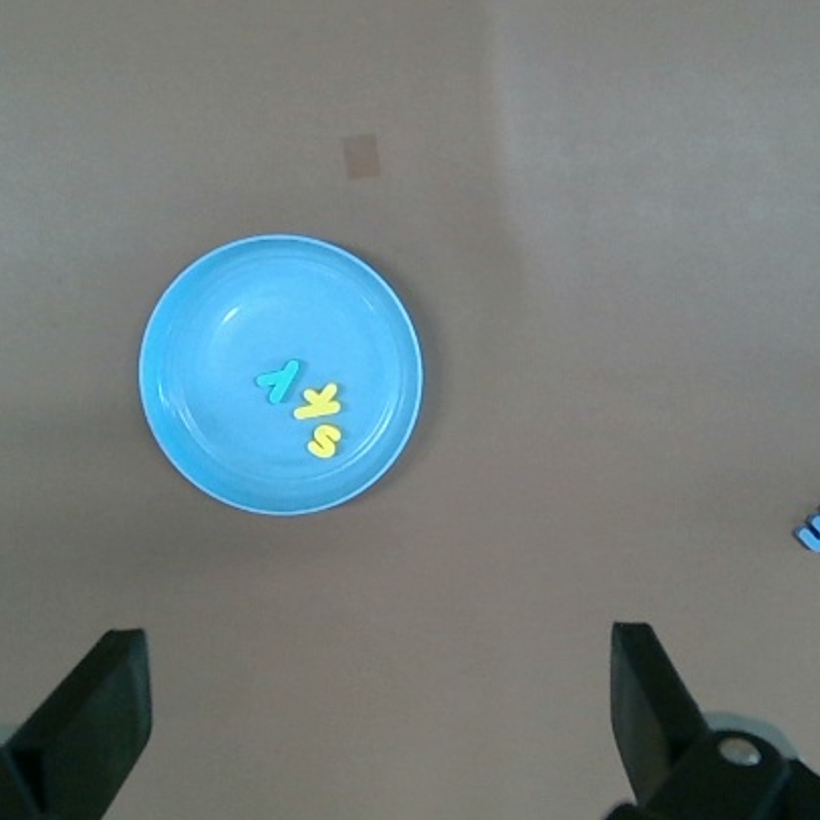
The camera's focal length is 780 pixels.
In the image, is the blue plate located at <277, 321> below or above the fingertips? The blue plate located at <277, 321> appears above the fingertips in the image.
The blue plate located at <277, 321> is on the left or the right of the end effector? Hmm, left.
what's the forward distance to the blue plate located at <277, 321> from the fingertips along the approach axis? 40.1 cm from the fingertips.
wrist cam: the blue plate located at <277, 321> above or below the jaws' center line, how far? The blue plate located at <277, 321> is 4.4 cm up.
